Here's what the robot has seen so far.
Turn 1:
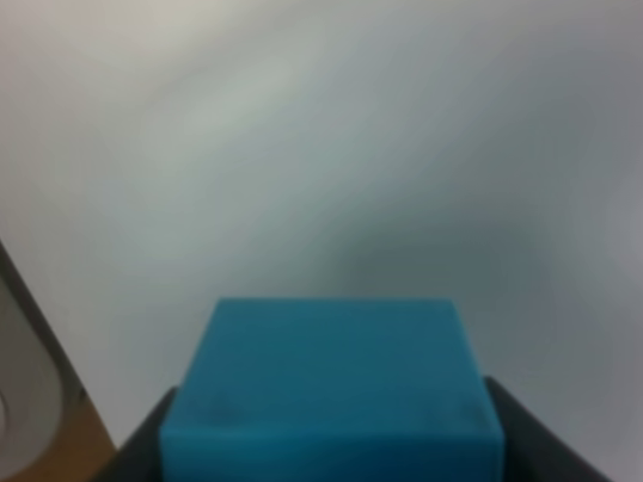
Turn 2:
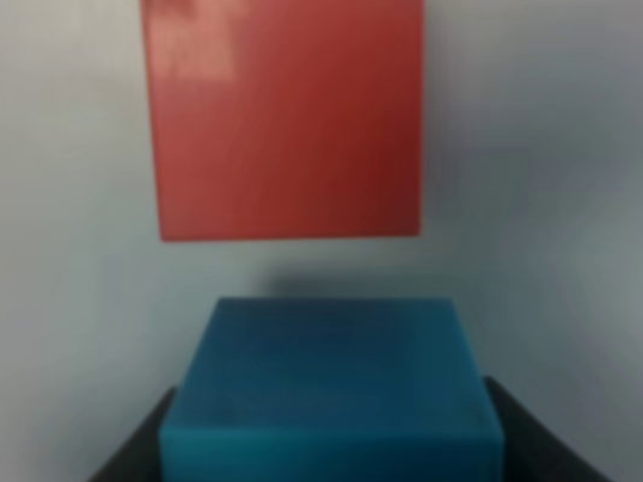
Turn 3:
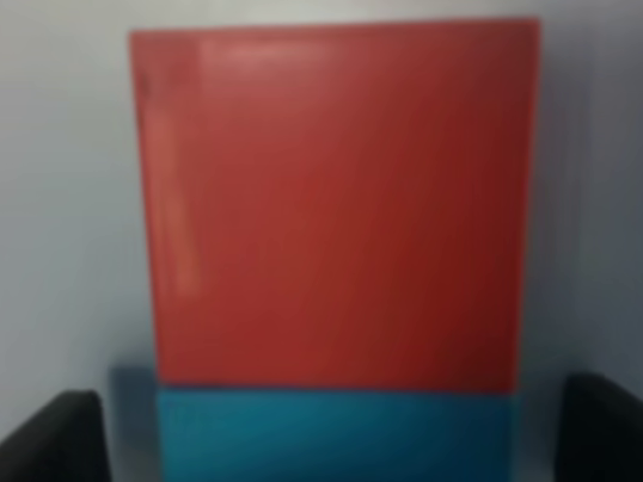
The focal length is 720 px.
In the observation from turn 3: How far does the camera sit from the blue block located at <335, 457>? 10 cm
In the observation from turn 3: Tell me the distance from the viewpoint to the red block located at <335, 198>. 9 cm
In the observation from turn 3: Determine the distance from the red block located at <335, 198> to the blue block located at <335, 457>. 4 cm
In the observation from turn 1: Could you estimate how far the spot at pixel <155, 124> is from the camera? 20 cm
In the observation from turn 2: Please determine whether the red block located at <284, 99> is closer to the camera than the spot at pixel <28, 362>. Yes
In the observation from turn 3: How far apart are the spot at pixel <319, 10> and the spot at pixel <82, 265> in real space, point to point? 5 cm
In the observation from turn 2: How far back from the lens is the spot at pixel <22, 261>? 14 cm
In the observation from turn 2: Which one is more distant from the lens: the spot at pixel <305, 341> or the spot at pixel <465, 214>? The spot at pixel <465, 214>
